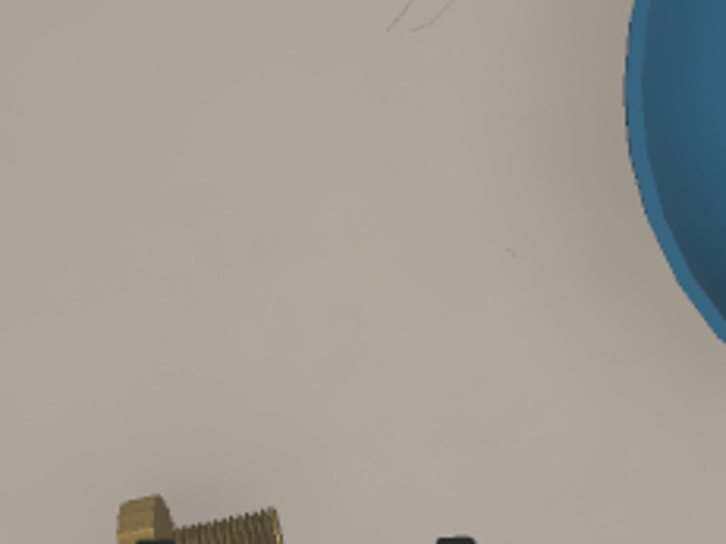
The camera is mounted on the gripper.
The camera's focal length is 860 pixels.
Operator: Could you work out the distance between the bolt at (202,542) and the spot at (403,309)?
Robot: about 2.9in
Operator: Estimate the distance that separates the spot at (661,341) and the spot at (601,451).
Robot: about 1.2in
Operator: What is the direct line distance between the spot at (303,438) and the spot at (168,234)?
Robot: about 2.4in
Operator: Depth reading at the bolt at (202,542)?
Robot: about 7.8in
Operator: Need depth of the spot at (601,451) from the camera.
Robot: about 8.9in
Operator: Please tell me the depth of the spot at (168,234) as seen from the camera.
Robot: about 8.1in
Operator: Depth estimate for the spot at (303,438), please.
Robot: about 8.5in
